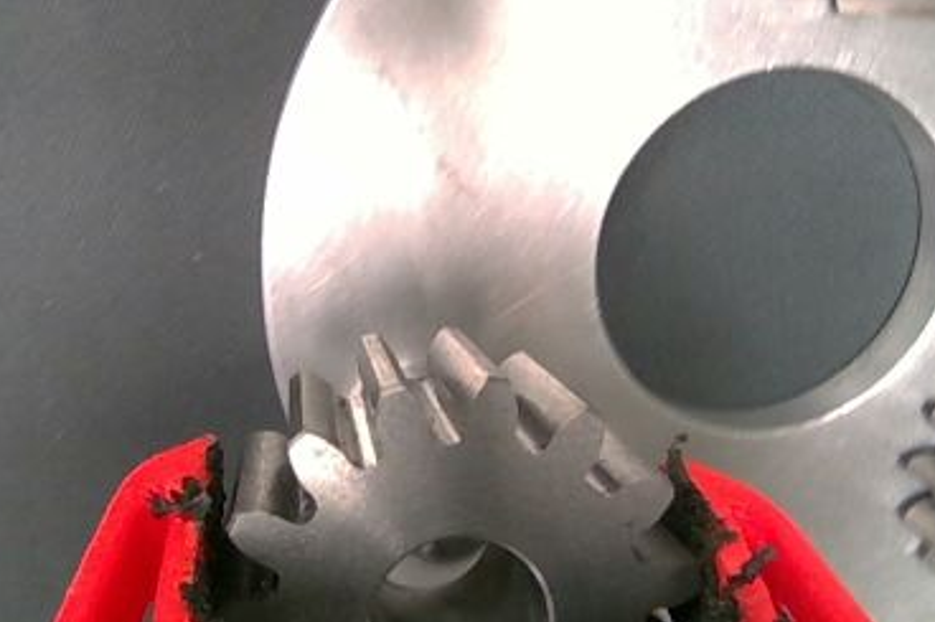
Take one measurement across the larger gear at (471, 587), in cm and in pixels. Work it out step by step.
Actual size ~ 3.6 cm
Edge pixels: (268, 590), (695, 584)
Size in pixels = sqrt((695 - 268)**2 + (590 - 584)**2) = 427 px
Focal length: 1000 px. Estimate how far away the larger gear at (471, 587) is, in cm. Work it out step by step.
Distance = focal length * actual size / size in pixels = 1000 * 3.6 / 427 = 8.4 cm
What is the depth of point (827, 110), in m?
0.141
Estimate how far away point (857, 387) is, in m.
0.149
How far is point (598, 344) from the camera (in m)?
0.142
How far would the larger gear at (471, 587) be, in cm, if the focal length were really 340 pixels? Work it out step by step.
Distance = focal length * actual size / size in pixels = 340 * 3.6 / 427 = 2.9 cm
